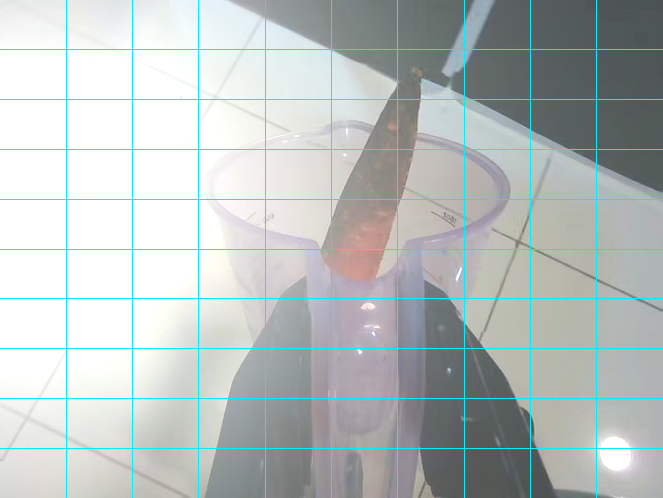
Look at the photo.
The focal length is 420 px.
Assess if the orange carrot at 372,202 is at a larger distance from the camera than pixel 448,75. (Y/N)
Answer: N
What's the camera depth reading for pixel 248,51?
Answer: About 0.759m
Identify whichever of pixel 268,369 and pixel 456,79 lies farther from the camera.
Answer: Pixel 456,79
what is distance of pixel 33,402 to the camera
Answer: About 0.613m
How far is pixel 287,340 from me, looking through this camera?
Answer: About 0.077m
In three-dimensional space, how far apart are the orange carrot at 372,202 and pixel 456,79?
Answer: About 0.694m
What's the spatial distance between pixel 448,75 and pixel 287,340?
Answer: About 0.736m
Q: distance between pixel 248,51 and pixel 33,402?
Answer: About 0.661m
